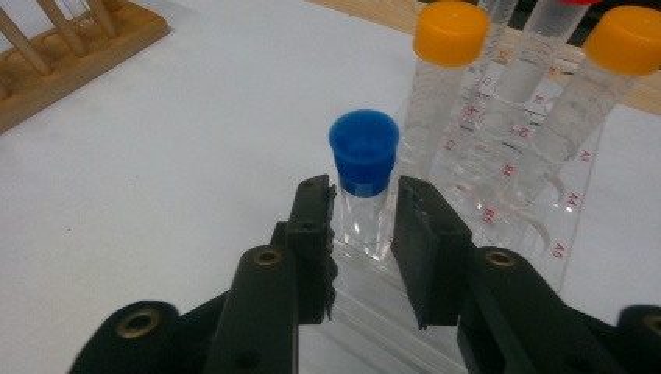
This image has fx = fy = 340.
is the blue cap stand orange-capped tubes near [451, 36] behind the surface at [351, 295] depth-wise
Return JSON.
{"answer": false}
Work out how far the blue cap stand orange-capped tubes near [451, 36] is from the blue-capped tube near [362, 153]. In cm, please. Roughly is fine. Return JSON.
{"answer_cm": 5}
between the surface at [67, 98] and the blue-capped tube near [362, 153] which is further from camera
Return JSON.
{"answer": "surface at [67, 98]"}
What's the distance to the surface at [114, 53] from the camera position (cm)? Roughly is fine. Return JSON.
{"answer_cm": 28}
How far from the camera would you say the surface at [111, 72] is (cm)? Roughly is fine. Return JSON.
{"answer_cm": 28}
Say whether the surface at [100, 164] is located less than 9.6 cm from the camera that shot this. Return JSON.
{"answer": false}
